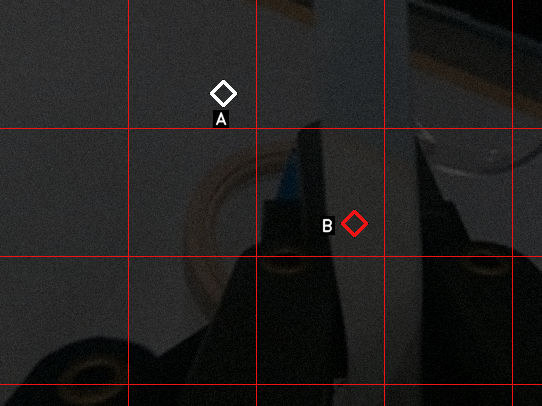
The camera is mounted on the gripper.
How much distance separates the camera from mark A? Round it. 37 cm
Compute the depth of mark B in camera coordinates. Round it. 8 cm
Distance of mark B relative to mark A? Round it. 30 cm
